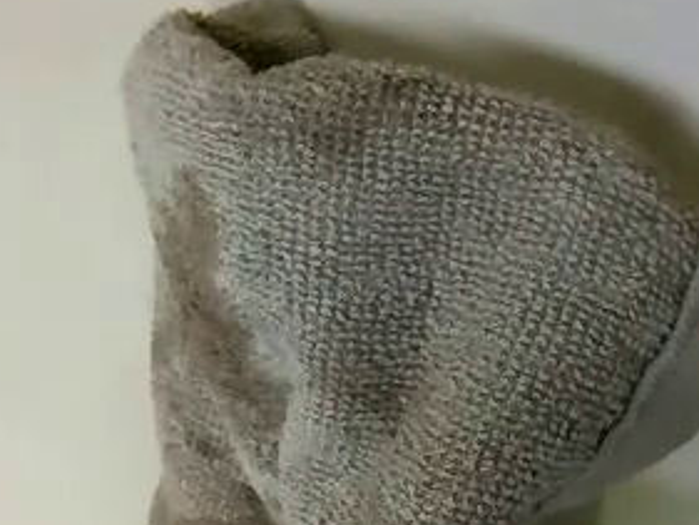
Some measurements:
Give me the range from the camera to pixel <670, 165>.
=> 5.7 inches, roughly.
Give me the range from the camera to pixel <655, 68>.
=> 5.6 inches, roughly.
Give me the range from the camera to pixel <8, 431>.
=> 10.1 inches, roughly.
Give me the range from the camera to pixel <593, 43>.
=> 5.8 inches, roughly.
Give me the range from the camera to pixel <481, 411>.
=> 4.2 inches, roughly.
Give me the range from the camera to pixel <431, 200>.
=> 4.6 inches, roughly.
